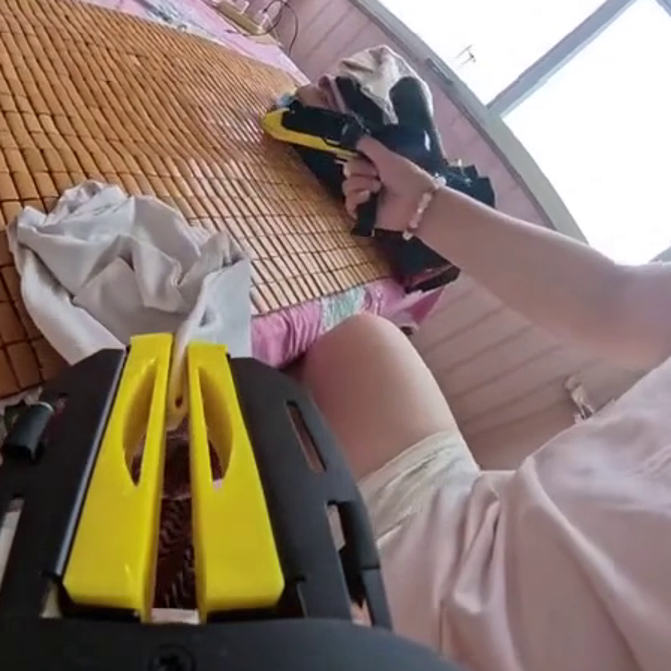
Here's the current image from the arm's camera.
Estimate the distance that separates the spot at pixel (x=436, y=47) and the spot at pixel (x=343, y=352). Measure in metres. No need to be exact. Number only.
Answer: 2.51
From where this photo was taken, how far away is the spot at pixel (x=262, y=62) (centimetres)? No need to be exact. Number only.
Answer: 150
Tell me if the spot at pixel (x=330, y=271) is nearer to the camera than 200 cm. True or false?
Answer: True.
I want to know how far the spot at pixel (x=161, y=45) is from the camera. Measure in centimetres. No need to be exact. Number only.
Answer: 94
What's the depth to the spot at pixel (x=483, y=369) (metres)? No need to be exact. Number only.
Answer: 2.50
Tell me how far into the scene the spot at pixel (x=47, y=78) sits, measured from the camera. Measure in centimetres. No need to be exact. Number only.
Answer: 53
